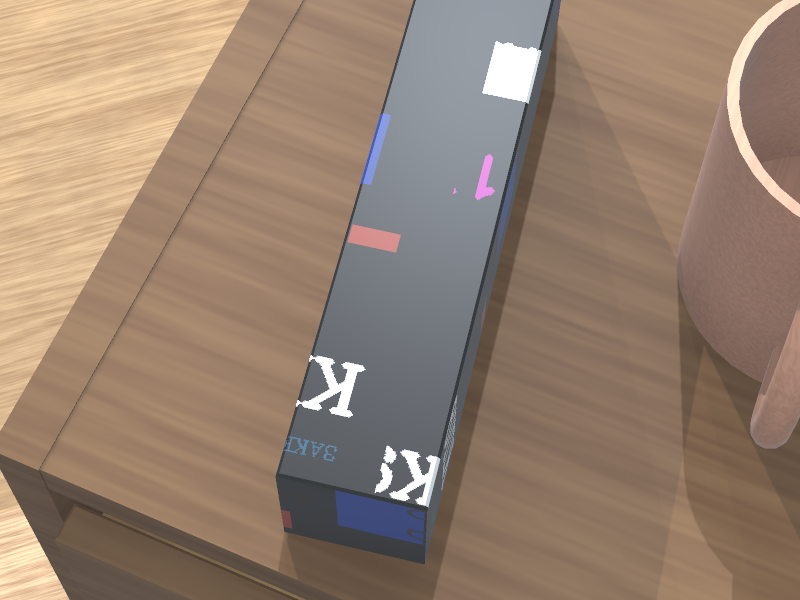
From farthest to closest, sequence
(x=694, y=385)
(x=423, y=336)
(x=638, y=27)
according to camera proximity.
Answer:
(x=638, y=27) → (x=694, y=385) → (x=423, y=336)

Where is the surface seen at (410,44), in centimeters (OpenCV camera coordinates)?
(0.3, -7.2, 51.3)

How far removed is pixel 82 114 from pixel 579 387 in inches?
71.26

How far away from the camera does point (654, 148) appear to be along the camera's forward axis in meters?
0.55

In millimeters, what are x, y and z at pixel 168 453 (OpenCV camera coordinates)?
(-64, 42, 504)

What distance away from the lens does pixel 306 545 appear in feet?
1.61

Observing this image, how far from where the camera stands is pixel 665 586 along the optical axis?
0.49 metres

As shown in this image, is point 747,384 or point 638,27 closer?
point 747,384

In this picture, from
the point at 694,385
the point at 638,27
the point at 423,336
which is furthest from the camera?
the point at 638,27

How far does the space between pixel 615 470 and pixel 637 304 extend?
52 millimetres

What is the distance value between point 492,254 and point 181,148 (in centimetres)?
11.2

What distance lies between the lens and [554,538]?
1.619 feet

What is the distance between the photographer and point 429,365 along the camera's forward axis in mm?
469

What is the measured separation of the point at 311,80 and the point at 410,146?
0.237ft

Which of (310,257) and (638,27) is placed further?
(638,27)

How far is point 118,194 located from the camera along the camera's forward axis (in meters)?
2.20

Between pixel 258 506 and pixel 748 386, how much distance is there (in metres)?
0.14

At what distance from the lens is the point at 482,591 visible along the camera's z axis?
0.49 meters

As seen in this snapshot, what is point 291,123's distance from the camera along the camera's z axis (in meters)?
0.55

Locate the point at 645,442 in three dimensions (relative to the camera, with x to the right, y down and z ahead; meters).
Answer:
(0.068, 0.039, 0.506)

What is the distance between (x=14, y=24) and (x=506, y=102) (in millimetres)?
1901

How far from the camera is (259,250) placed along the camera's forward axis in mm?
532
